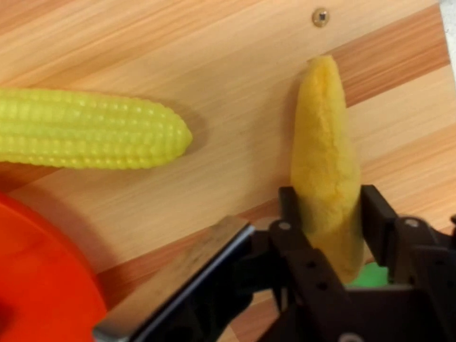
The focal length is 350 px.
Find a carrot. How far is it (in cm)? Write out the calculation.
Pixel: (323, 138)
Edges: (290, 174), (359, 167)
Size in the image = sqrt((359 - 290)**2 + (174 - 167)**2) = 69 px
Actual size ~ 3.2 cm
Depth = focal length * actual size / size in the image = 350 * 3.2 / 69 = 16.2 cm
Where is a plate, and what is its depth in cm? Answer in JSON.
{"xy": [31, 266], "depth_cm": 18.1}
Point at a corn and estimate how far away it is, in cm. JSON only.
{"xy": [75, 128], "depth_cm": 13.4}
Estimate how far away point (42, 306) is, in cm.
19.1
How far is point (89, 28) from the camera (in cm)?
14.9
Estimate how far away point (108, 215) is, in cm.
18.1
